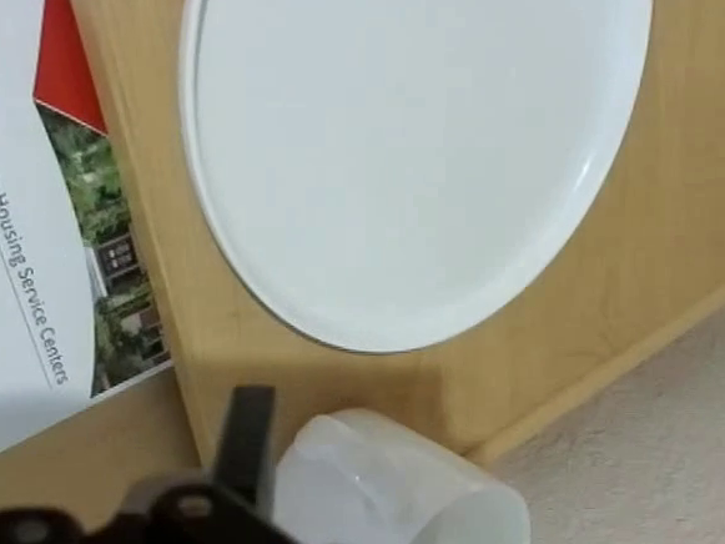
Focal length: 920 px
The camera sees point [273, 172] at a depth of 383 millimeters.
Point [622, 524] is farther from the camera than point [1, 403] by 260 millimeters.
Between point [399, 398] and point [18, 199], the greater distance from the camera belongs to point [399, 398].
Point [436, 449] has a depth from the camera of 418 millimeters.
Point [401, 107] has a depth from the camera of 415 millimeters.
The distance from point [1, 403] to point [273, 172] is 147 millimeters.
